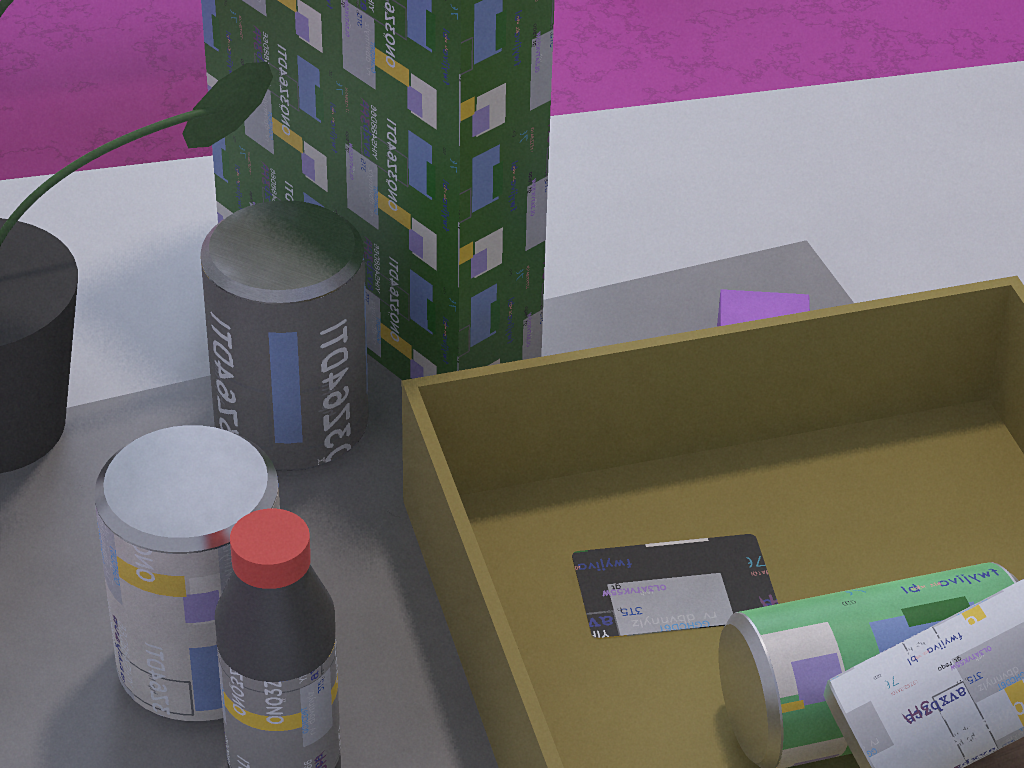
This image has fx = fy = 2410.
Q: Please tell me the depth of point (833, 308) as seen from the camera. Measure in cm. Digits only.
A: 112.1
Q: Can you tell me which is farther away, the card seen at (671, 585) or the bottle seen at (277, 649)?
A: card
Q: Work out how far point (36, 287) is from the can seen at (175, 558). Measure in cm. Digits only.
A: 20.4
